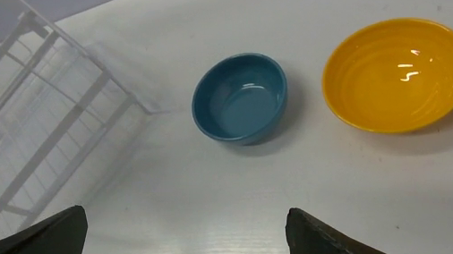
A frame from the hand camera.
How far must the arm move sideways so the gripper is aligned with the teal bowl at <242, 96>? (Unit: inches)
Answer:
right: 2.4 in
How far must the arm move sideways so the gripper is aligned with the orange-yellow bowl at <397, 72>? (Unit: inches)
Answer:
right: 8.3 in
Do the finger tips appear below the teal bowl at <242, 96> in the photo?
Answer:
yes
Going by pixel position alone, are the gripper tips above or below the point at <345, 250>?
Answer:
above
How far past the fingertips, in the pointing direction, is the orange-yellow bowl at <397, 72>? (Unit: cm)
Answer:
23.2 cm
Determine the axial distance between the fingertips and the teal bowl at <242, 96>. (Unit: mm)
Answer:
284 mm
